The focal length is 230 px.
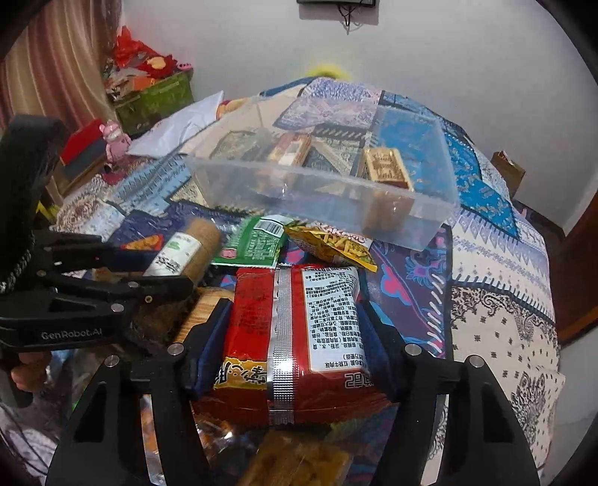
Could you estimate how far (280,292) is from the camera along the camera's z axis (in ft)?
0.386

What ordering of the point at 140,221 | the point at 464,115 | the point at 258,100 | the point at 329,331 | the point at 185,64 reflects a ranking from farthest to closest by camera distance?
the point at 185,64 > the point at 464,115 > the point at 258,100 > the point at 140,221 > the point at 329,331

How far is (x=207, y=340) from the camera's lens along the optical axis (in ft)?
0.257

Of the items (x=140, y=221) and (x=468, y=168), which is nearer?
(x=140, y=221)

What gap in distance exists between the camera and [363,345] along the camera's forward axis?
87mm

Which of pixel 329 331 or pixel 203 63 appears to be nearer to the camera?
pixel 329 331

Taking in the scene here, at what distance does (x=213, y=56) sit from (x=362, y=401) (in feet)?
5.722

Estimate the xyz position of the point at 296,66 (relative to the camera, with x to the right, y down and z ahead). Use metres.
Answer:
(0.025, -1.041, 1.031)

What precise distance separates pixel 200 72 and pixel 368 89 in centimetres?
142.5

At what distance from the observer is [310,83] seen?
43.9cm

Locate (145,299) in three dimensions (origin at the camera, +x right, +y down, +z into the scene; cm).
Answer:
(-8.5, 3.0, 11.2)

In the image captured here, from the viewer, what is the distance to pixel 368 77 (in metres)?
0.948

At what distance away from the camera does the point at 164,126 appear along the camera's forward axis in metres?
0.779

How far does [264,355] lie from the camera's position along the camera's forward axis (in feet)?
0.279

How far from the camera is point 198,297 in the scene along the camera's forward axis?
0.158 meters

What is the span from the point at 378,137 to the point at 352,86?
0.760 feet

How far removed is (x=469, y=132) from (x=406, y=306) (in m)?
1.388

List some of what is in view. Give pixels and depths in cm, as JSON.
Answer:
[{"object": "red bag", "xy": [295, 329], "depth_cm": 9.6}]
